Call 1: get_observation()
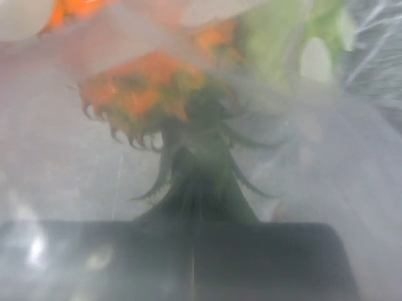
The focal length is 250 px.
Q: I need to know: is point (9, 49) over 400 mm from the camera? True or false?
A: false
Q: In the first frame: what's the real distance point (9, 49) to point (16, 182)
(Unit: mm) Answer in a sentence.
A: The distance separating point (9, 49) and point (16, 182) is roughly 175 mm.
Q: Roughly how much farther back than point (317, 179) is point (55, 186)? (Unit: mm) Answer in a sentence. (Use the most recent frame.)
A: The depth offset of point (55, 186) relative to point (317, 179) is 77 mm.
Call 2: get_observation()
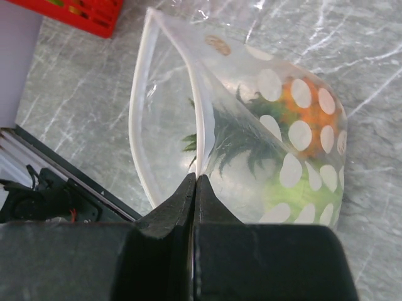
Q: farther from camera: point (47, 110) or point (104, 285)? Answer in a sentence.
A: Of point (47, 110) and point (104, 285), the one sitting further away is point (47, 110).
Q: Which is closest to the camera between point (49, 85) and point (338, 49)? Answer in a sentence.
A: Checking point (49, 85) against point (338, 49), the one with less depth is point (338, 49).
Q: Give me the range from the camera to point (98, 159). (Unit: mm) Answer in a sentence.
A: The distance from the camera to point (98, 159) comes out to 514 mm.
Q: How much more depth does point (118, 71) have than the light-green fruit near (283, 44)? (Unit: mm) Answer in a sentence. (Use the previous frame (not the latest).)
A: The camera's distance to point (118, 71) is greater than its distance to the light-green fruit near (283, 44) by 44 mm.
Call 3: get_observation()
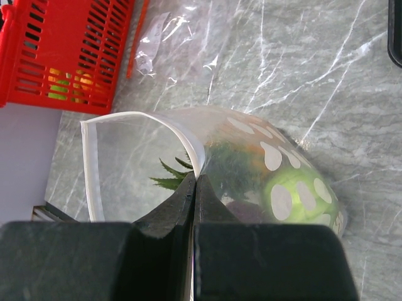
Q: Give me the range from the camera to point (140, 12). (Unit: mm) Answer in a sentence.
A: Measured from the camera, point (140, 12) is 580 mm away.
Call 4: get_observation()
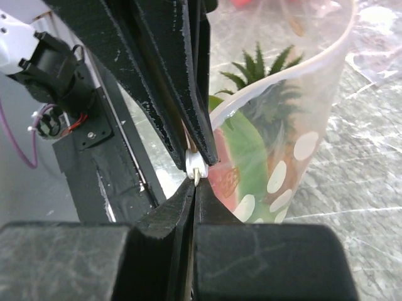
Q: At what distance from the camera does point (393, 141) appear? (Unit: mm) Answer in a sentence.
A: The estimated depth of point (393, 141) from the camera is 364 mm.
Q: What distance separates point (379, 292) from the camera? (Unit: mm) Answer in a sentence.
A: The range from the camera to point (379, 292) is 308 mm.
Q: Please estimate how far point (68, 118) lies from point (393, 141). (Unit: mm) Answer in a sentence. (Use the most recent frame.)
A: The vector from point (68, 118) to point (393, 141) has a length of 556 mm.
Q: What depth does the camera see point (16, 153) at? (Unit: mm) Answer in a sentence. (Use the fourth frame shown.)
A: The camera sees point (16, 153) at a depth of 470 mm.
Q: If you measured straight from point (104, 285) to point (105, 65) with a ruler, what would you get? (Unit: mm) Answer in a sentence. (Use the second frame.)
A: Point (104, 285) and point (105, 65) sit about 545 mm from each other.
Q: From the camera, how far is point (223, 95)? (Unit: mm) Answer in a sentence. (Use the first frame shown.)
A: Point (223, 95) sits 250 mm from the camera.
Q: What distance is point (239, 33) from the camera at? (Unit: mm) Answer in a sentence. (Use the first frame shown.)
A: Point (239, 33) sits 228 mm from the camera.
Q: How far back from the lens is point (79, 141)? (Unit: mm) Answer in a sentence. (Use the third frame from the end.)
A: The distance from the camera to point (79, 141) comes out to 536 mm.
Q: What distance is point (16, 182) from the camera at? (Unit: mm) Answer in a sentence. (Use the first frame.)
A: The distance from the camera to point (16, 182) comes out to 339 mm.
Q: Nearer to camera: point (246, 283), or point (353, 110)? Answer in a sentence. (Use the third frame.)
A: Between point (246, 283) and point (353, 110), the one more in the foreground is point (246, 283).
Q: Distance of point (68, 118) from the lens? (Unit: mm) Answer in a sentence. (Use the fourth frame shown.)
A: The camera depth at point (68, 118) is 471 mm.
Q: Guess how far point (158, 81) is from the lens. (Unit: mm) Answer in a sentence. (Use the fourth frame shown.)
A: The distance from the camera to point (158, 81) comes out to 98 mm.
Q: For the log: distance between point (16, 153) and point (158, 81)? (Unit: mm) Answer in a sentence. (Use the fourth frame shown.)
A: The Euclidean distance from point (16, 153) to point (158, 81) measures 510 mm.
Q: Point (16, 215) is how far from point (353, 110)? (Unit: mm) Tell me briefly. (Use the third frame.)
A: Straight-line distance, point (353, 110) to point (16, 215): 879 mm.
